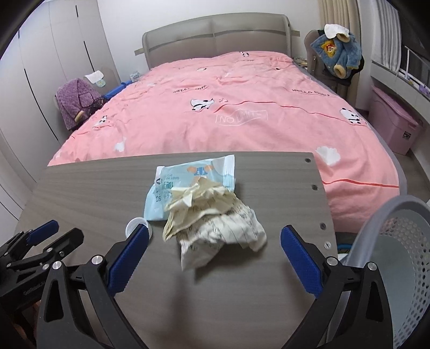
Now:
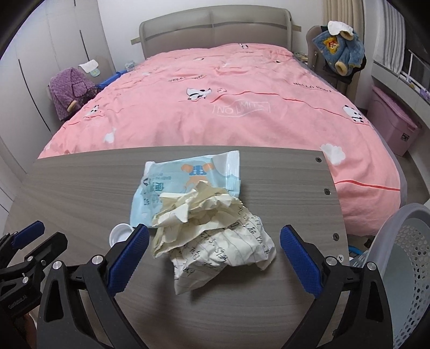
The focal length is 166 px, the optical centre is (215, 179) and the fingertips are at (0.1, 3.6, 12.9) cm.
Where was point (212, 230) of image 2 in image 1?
[211, 215]
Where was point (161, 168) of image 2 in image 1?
[171, 170]
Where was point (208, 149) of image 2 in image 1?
[212, 155]
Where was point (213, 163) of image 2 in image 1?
[213, 164]
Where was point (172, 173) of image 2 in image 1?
[180, 174]
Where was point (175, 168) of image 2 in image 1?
[182, 170]
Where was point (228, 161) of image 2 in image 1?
[225, 163]
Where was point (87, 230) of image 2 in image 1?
[103, 226]
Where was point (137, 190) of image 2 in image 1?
[150, 189]
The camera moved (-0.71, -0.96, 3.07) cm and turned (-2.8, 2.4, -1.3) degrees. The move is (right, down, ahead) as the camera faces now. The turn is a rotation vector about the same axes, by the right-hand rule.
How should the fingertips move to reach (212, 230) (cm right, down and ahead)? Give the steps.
Same point in image 1: (211, 215)
Lens distortion: small
With the camera's turn undone = (211, 215) rotated by (2.8, -2.4, 1.3) degrees = (203, 206)
Disparity in y = 206 - 230 = -24 px
Pixels from centre = 206 - 179 = 27 px
Depth = (focal length * move down - pixels from centre * move ahead) / disparity = (166 * (-0.96) - 27 * 3.07) / (-24) = (-159.36 - 82.89) / (-24) = -242.25 / (-24) = 10.1 cm
Right of the camera = (x - centre x) * depth / focal length = (212 - 215) * 10.1 / 166 = -0.2 cm
Down from the camera = (y - centre y) * depth / focal length = (230 - 179) * 10.1 / 166 = 3.1 cm
From the fingertips = (right, down, depth) - fingertips = (-0.2, 3.1, 10.1) - (0.1, 3.6, 12.9) = (-0.3, -0.5, -2.8) cm
Is that point where the fingertips would close? maybe
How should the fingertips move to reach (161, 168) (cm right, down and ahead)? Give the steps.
Same point in image 1: (171, 170)
Lens distortion: small
With the camera's turn undone = (171, 170) rotated by (2.8, -2.4, 1.3) degrees = (164, 161)
Disparity in y = 161 - 168 = -7 px, too small to triangulate
Estimated depth ~ 13.6 cm
Right of the camera ~ -4.6 cm
Down from the camera ~ -1.0 cm
From the fingertips = (right, down, depth) - fingertips = (-4.6, -1.0, 13.6) - (0.1, 3.6, 12.9) = (-4.7, -4.6, 0.7) cm
Is that point where the fingertips would close? no
